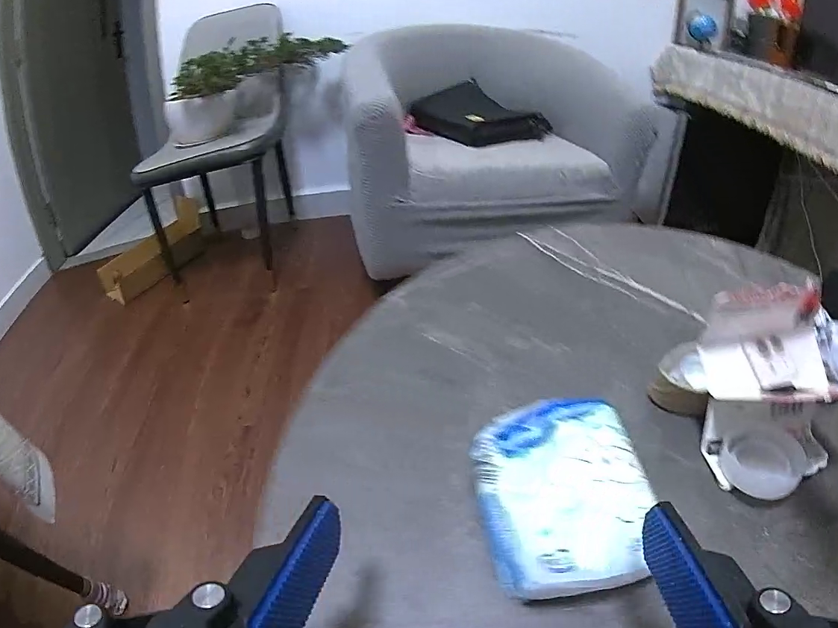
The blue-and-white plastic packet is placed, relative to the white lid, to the left in this shot.
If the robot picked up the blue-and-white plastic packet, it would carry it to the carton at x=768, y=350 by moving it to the right in the frame.
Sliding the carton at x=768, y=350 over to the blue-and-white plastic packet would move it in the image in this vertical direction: down.
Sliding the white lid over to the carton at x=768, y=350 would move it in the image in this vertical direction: up.
